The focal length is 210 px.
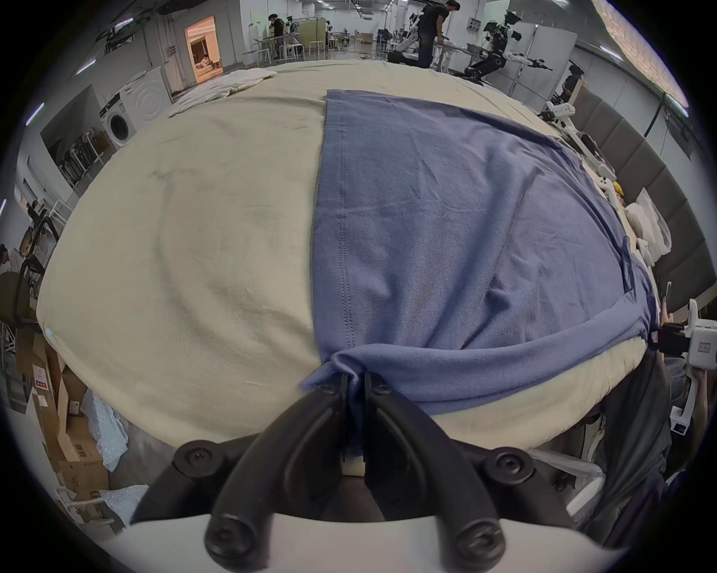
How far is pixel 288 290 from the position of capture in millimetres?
142

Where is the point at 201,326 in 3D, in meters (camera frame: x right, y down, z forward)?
(-0.113, 0.028, 0.123)

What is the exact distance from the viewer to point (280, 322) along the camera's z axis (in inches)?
5.23

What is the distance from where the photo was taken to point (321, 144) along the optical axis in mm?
188

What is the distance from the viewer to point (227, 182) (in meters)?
0.15

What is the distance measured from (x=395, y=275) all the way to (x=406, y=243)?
30 mm

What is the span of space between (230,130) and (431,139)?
269 mm

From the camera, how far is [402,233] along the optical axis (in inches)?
6.69

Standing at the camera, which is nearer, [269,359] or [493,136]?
[269,359]

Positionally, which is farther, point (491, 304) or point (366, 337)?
point (491, 304)

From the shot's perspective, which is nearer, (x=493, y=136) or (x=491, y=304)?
(x=491, y=304)

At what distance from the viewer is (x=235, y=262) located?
143mm

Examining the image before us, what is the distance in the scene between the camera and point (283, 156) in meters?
0.17

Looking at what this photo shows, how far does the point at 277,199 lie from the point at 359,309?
107 millimetres

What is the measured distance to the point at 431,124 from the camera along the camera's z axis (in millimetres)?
234

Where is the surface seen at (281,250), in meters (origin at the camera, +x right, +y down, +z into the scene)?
(-0.059, -0.028, 0.153)

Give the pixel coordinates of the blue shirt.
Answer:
(445, 217)

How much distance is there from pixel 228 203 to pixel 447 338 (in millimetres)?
208
